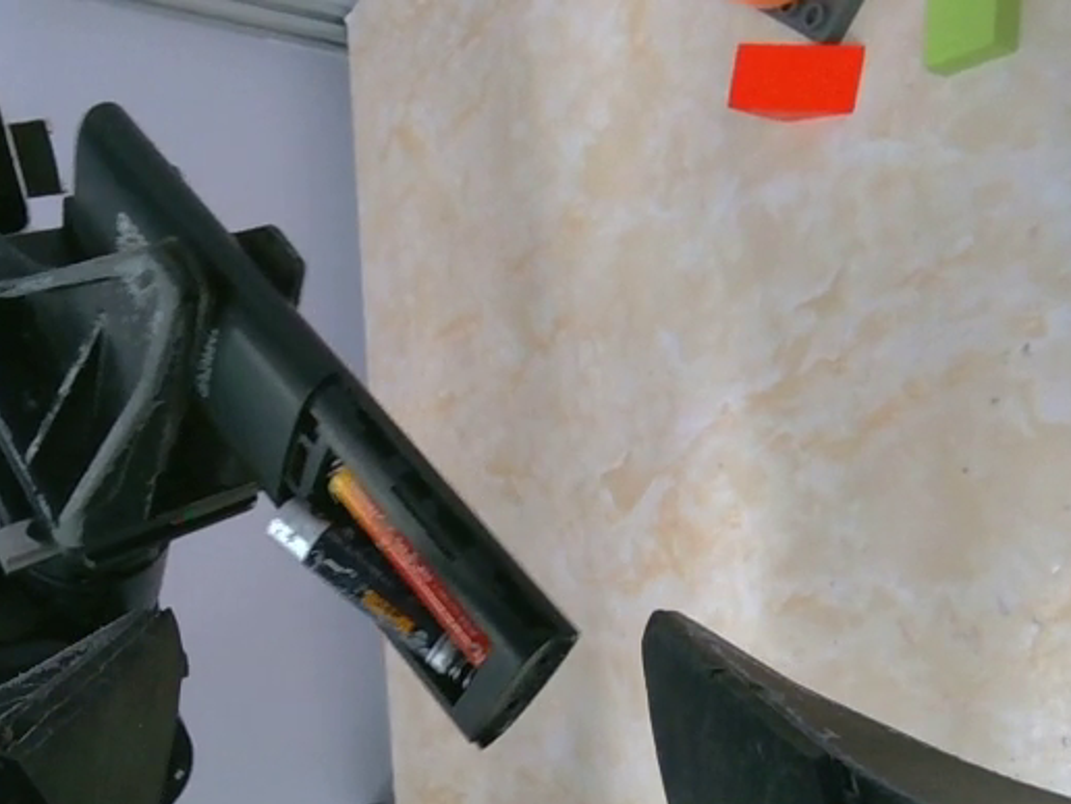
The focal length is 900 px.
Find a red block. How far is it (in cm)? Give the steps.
Location: (793, 84)
Endpoints: (733, 82), (860, 82)
Size in the image = 860 − 733 = 127 px
Actual size ≈ 4.8 cm
Distance from the camera = focal length × actual size / size in the image = 900 × 4.8 / 127 = 34.0 cm
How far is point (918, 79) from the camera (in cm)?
33.0
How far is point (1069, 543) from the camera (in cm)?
28.9
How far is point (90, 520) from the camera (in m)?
0.20
